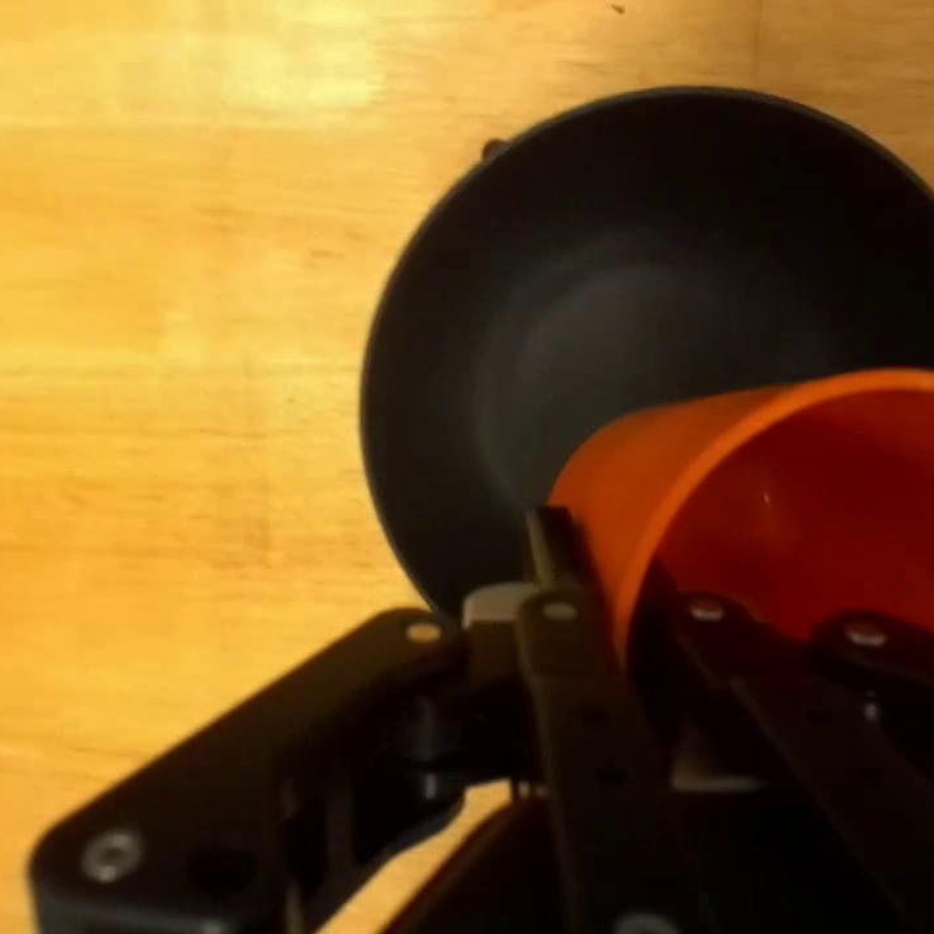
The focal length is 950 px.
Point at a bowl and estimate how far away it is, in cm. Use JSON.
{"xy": [615, 326], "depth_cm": 31.7}
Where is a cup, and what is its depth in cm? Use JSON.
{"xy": [887, 519], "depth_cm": 18.9}
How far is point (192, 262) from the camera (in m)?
0.338
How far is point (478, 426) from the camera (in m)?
0.320
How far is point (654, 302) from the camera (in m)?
0.314
